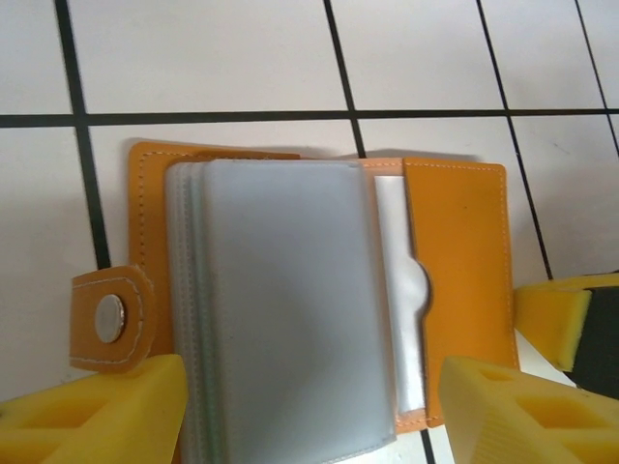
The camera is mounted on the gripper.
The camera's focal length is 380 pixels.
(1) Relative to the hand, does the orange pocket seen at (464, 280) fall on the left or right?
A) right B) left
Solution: A)
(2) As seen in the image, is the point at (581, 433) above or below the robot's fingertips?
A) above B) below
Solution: B)
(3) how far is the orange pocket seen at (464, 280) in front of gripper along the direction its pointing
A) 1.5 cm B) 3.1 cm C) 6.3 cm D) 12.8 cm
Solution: C)
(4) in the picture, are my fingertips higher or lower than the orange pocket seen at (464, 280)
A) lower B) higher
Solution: A)
